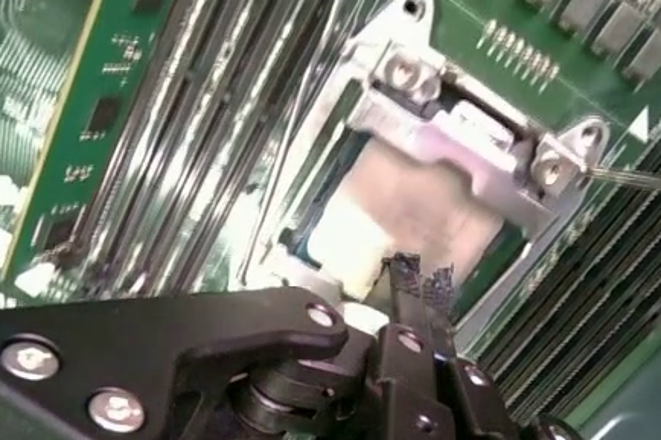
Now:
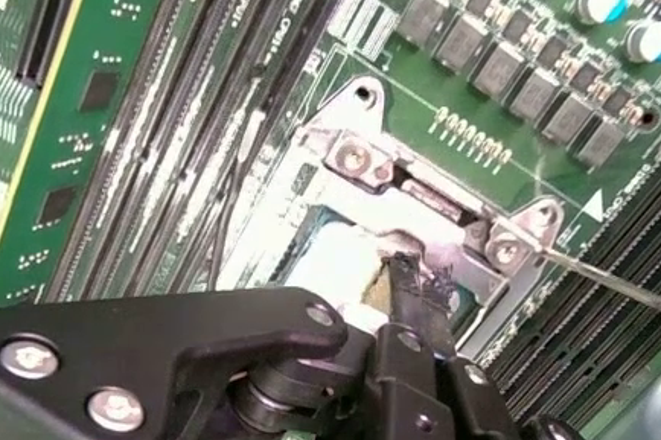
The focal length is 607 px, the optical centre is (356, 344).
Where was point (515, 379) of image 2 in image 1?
[554, 311]
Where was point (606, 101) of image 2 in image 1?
[657, 13]
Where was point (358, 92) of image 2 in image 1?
[407, 5]
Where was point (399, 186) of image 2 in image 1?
[446, 105]
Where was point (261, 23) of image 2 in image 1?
out of view
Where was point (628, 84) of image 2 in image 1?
out of view
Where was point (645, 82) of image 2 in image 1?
out of view
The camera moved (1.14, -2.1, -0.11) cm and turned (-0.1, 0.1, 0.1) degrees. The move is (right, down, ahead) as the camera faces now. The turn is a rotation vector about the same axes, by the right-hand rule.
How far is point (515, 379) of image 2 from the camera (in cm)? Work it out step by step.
In image 1: (554, 311)
Lens distortion: small
Corrected for the turn = (554, 311) rotated by (0.1, -0.1, -0.1) degrees = (553, 310)
Shift in y = 310 - 379 = -69 px
Pixels from centre = 310 - 344 = -34 px
Depth = (focal length · move down - pixels from centre · move ahead) / shift = (607 · (-2.1) - (-34) · (-0.11)) / (-69) = (-1274.7 - 3.74) / (-69) = -1278.44 / (-69) = 18.5 cm
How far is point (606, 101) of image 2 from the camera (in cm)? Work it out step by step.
In image 1: (657, 13)
Lens distortion: small
Corrected for the turn = (657, 13) rotated by (0.1, -0.1, -0.1) degrees = (655, 11)
Shift in y = 11 - 101 = -90 px
Pixels from centre = 11 - 344 = -333 px
Depth = (focal length · move down - pixels from centre · move ahead) / shift = (607 · (-2.1) - (-333) · (-0.11)) / (-90) = (-1274.7 - 36.63) / (-90) = -1311.33 / (-90) = 14.6 cm
